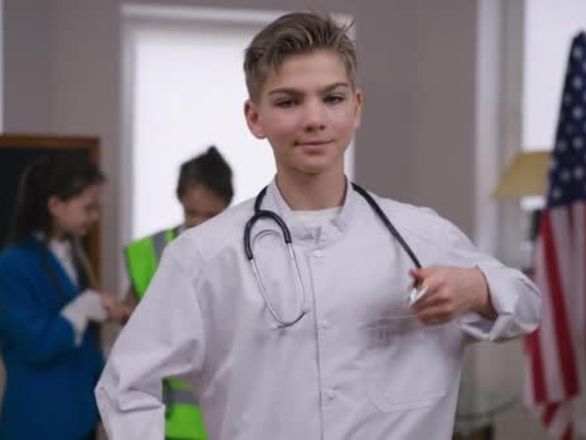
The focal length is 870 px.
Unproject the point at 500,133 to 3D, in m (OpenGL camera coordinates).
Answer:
(0.89, 0.37, -3.71)

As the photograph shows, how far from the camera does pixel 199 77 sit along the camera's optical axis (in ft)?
11.9

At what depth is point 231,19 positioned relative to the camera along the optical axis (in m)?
3.55

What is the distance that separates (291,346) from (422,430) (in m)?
0.22

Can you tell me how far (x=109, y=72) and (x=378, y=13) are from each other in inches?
42.7

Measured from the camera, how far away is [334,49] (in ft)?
3.82

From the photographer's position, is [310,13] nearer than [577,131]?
Yes

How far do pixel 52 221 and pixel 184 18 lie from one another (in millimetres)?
1526

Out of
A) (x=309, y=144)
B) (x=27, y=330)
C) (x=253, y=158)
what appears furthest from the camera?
(x=253, y=158)

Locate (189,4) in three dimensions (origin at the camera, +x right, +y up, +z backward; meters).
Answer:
(-0.41, 0.85, -3.44)

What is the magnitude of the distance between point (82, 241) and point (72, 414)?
0.96 metres

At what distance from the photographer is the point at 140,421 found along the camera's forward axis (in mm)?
1087

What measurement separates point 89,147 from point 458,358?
6.90ft

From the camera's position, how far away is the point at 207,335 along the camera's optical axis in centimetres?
116

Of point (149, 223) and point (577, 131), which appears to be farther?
point (149, 223)

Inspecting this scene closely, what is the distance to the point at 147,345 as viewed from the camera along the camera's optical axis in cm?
113

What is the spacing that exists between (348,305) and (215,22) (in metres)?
2.63

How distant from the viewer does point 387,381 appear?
3.84 ft

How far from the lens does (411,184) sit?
3501mm

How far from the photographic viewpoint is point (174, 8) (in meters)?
3.45

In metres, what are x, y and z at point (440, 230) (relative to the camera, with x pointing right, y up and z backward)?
(0.21, -0.02, -1.26)

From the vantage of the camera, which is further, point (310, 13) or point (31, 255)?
point (31, 255)

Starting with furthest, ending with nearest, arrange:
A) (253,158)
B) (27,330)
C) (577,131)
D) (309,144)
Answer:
(253,158) → (577,131) → (27,330) → (309,144)
